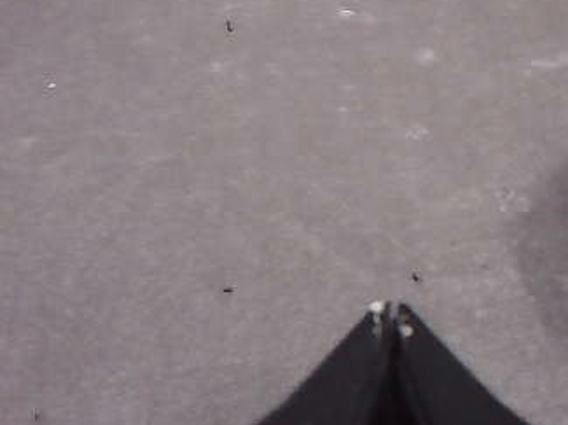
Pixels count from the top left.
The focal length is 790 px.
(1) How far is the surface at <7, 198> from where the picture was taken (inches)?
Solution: I'd estimate 14.7 inches.
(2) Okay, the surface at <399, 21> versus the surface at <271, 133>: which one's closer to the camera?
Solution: The closer one is the surface at <271, 133>.
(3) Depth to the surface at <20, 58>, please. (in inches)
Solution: I'd estimate 19.3 inches.
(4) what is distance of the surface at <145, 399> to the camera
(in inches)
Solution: I'd say 10.9 inches.
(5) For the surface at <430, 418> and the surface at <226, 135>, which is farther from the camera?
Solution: The surface at <226, 135>, it's more distant.
